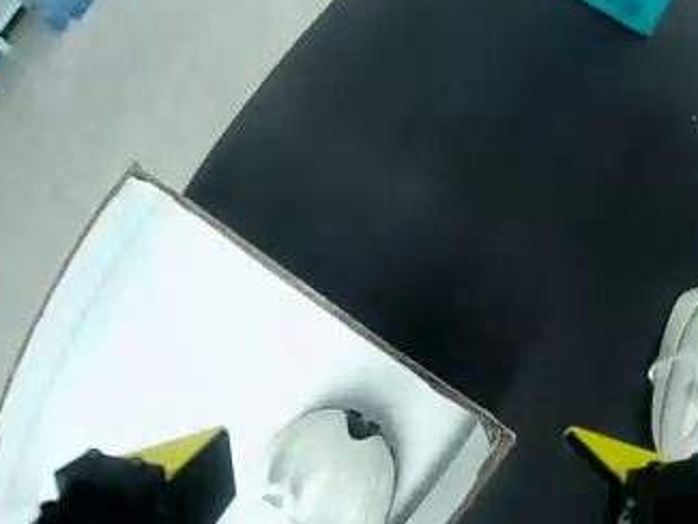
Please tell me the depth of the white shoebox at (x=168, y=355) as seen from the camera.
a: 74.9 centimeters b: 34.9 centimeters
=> b
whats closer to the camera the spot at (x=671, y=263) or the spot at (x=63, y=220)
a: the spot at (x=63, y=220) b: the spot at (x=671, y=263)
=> b
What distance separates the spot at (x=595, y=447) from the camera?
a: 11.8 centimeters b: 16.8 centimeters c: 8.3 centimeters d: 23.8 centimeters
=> c
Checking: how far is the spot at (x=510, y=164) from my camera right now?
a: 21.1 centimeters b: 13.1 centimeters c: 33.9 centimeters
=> c
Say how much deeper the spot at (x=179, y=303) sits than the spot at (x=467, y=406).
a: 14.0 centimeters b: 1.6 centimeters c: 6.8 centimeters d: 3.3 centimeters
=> a
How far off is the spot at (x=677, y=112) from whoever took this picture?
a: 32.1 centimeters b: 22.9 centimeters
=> a
